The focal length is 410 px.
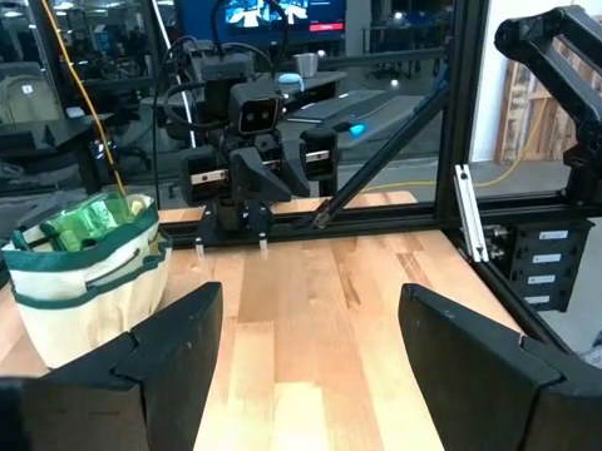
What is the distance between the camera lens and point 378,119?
1163mm

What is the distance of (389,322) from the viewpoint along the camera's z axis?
0.506 meters

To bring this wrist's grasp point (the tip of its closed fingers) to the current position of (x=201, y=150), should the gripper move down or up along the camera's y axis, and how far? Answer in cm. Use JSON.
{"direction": "up", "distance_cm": 10.9}

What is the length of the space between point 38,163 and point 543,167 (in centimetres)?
371.6

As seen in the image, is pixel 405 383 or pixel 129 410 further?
pixel 405 383

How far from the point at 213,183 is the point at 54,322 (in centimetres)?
23.0

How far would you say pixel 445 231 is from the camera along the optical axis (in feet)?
2.323

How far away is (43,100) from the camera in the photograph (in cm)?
272.5

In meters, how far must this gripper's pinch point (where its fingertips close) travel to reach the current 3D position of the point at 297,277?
0.499

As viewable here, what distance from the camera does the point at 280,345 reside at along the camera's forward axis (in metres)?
0.478

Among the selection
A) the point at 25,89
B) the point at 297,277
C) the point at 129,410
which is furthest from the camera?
the point at 25,89

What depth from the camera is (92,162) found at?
224.9 centimetres

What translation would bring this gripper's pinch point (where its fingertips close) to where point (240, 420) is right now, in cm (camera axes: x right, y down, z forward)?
(-6.1, 16.9, 27.7)

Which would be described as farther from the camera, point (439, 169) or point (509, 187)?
point (509, 187)

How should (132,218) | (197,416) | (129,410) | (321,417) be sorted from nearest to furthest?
(129,410) < (197,416) < (321,417) < (132,218)

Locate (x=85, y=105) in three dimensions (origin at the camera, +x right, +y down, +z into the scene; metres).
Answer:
(-1.627, -0.906, 2.952)

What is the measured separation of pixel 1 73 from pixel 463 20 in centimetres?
326.0

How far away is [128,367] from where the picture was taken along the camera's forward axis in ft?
0.196

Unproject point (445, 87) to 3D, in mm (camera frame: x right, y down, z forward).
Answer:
(210, -202, 607)

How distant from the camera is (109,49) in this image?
3.037 m

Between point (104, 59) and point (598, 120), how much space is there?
10.860ft

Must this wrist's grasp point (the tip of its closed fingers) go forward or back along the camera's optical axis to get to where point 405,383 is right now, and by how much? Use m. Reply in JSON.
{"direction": "forward", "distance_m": 0.312}

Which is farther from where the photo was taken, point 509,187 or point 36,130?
point 509,187

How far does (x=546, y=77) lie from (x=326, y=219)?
0.424m

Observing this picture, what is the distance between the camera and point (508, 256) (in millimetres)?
739

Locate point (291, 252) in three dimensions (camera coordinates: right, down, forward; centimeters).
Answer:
(-1.7, 4.5, 67.2)

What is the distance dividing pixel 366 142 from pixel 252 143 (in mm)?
669
